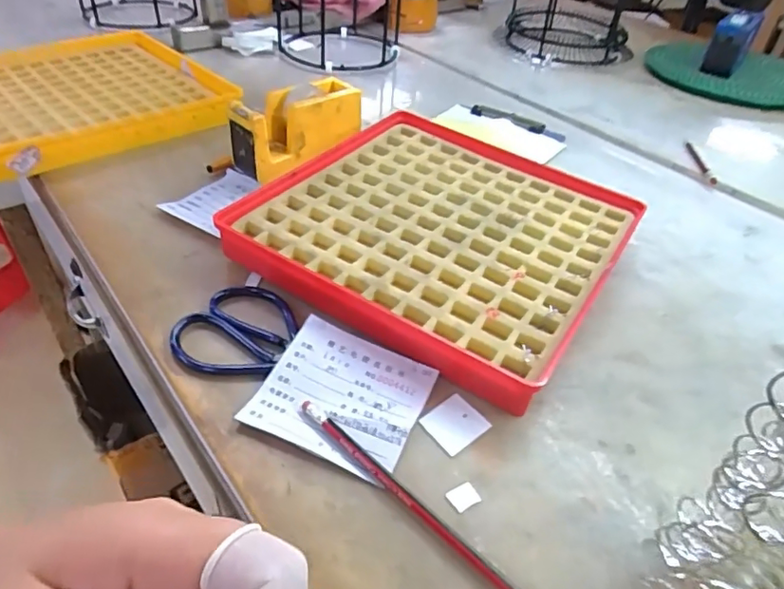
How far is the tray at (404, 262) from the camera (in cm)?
46.2
